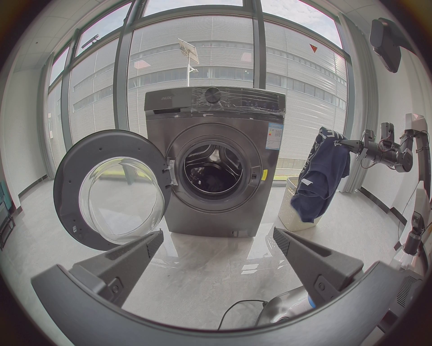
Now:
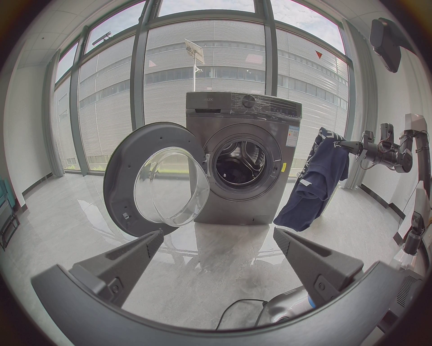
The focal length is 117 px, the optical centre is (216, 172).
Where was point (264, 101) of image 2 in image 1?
[234, 94]
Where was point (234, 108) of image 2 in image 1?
[195, 105]
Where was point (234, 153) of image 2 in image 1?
[213, 157]
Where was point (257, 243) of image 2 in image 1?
[236, 259]
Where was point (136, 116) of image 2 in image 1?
[119, 119]
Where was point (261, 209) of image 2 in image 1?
[242, 221]
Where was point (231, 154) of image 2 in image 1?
[210, 158]
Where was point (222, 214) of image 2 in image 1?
[197, 225]
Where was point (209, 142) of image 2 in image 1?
[172, 147]
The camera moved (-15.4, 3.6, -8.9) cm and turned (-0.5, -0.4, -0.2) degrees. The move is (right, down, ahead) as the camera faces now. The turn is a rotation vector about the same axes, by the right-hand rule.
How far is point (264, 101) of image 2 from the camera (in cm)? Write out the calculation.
Same point in image 1: (234, 94)
Lens distortion: too large to triangulate
Depth: about 47.4 cm
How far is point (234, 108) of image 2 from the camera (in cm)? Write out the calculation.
Same point in image 1: (195, 105)
Lens distortion: too large to triangulate
Depth: about 49.1 cm
